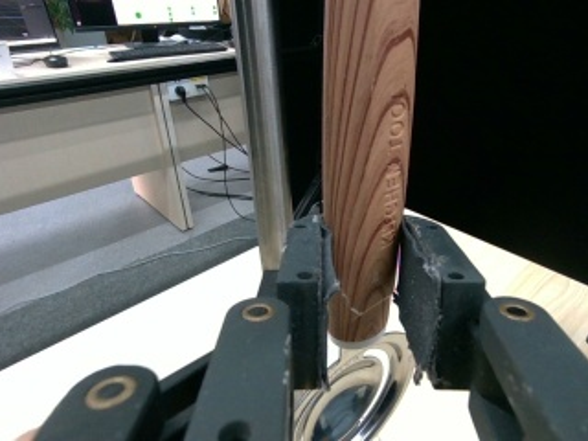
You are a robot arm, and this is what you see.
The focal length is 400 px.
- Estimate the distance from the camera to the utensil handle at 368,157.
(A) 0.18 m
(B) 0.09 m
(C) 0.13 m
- (B)
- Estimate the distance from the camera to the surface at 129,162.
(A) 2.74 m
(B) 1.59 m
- (B)
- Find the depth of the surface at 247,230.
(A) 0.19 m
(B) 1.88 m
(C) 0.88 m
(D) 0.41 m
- (B)
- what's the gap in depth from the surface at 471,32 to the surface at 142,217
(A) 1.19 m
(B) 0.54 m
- (A)
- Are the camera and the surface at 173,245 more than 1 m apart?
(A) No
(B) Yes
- (B)
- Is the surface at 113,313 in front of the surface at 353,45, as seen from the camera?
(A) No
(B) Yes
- (A)
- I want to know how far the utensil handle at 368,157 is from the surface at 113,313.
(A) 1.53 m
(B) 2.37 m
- (A)
